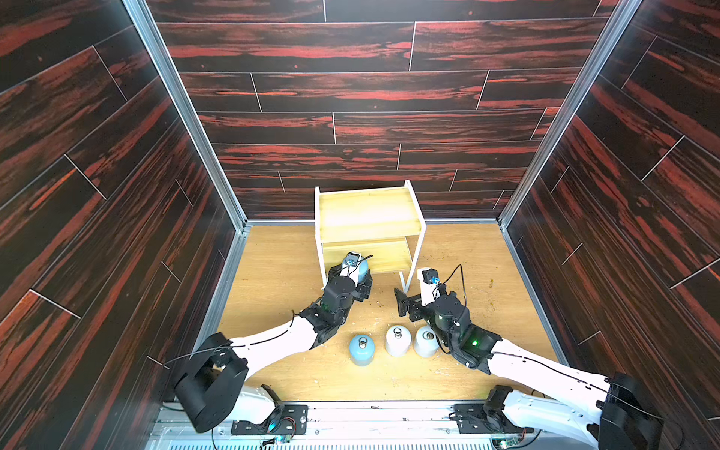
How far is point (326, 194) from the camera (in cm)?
84.6
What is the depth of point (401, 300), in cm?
71.0
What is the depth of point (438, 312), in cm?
58.1
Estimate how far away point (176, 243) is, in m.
0.836
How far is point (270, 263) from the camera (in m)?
1.102
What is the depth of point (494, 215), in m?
1.268
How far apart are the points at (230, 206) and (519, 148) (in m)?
1.144
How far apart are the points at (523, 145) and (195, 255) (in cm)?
120.1
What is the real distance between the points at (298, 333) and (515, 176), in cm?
100.4
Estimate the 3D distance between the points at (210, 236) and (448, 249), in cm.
93.7
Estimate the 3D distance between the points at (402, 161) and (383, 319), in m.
0.575
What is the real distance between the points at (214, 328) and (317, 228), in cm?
54.8
